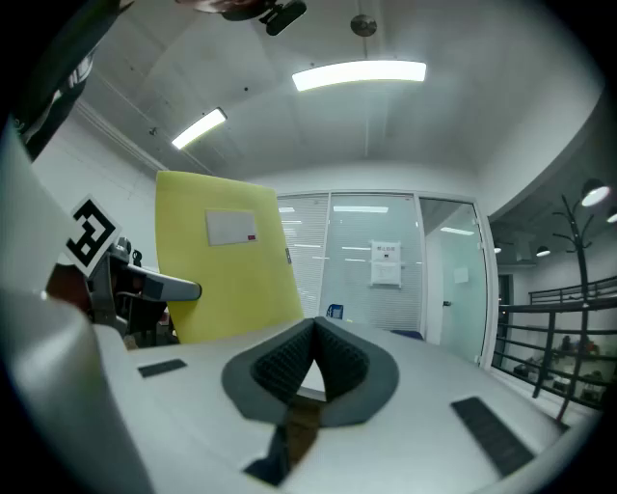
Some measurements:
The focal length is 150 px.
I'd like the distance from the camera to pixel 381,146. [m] 1.88 m
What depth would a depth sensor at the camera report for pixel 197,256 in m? 0.18 m
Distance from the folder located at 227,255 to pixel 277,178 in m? 2.37 m
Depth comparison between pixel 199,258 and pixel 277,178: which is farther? pixel 277,178
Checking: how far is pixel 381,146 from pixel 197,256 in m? 2.64 m
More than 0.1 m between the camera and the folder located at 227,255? yes
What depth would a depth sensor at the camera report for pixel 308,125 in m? 2.00 m
